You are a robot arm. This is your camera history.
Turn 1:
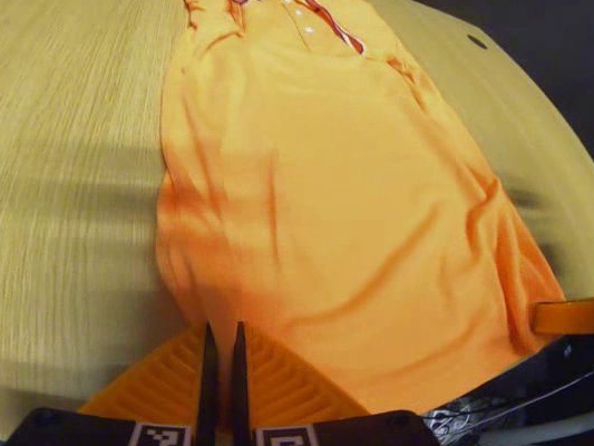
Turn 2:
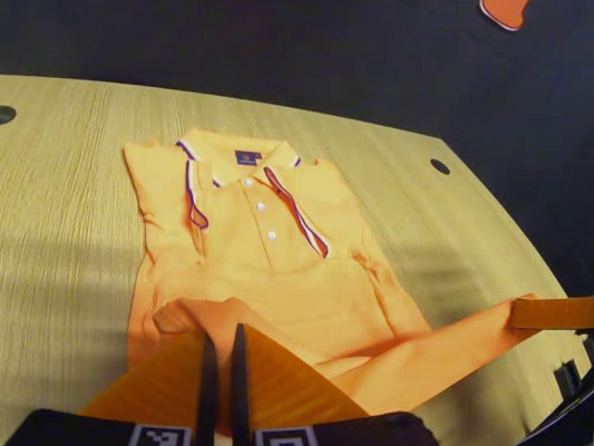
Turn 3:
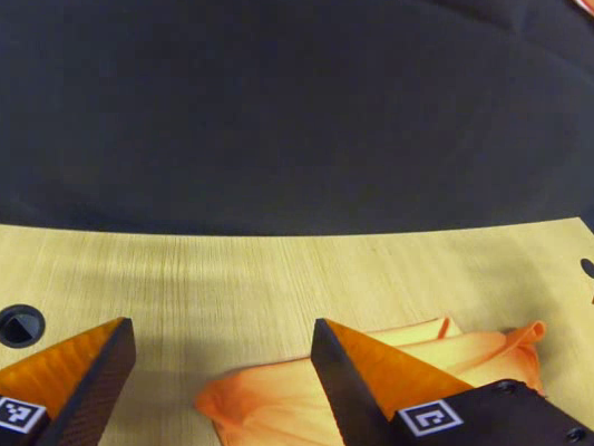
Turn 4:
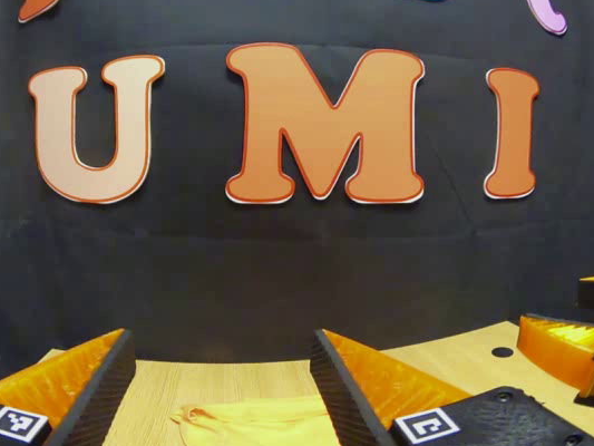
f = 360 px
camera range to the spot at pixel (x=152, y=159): 57cm.
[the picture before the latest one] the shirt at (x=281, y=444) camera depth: 24cm.
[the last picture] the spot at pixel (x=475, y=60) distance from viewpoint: 60cm.
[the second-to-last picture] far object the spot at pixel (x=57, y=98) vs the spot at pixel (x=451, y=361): The spot at pixel (x=451, y=361).
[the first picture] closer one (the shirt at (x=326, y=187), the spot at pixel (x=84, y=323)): The spot at pixel (x=84, y=323).
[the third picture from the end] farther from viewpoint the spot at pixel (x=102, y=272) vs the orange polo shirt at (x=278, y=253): The orange polo shirt at (x=278, y=253).
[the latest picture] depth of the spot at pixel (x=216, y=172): 60cm.
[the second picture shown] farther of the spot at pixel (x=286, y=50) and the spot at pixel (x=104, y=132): The spot at pixel (x=286, y=50).
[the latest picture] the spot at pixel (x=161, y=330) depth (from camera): 67cm.
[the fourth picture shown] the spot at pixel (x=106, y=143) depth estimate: 56cm.
